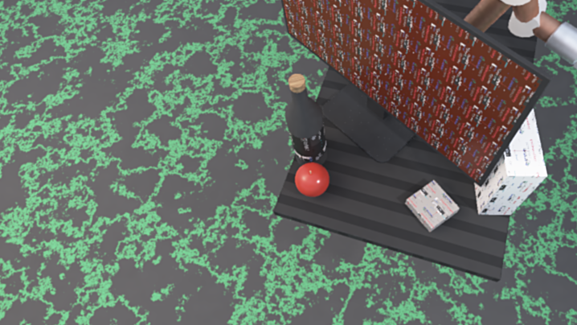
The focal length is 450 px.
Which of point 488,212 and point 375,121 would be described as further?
point 375,121

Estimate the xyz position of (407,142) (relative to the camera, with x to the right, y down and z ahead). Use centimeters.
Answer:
(28.3, -4.7, 104.5)

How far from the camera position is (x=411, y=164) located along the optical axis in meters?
1.028

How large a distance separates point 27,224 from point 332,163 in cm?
157.5

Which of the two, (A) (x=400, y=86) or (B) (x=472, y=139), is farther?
(A) (x=400, y=86)

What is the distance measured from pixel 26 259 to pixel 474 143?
187.3 cm

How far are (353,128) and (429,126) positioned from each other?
0.219 meters

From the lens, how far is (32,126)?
2227mm

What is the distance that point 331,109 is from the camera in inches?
43.65

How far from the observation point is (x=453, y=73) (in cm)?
72.2

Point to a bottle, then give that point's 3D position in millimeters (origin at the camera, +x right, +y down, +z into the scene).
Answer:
(305, 124), at (34, -76, 883)

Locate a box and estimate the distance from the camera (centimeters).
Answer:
(431, 205), 95.1 centimeters

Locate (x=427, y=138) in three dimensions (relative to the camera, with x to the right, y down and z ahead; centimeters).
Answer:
(29.7, -5.1, 94.4)

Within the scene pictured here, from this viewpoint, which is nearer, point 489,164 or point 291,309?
point 489,164

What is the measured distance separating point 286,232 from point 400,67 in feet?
3.647

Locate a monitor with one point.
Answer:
(404, 62)

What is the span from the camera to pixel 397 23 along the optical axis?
0.751 m

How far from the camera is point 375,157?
103.7 cm

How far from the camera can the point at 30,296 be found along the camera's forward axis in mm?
1856

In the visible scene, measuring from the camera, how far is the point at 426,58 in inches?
29.62
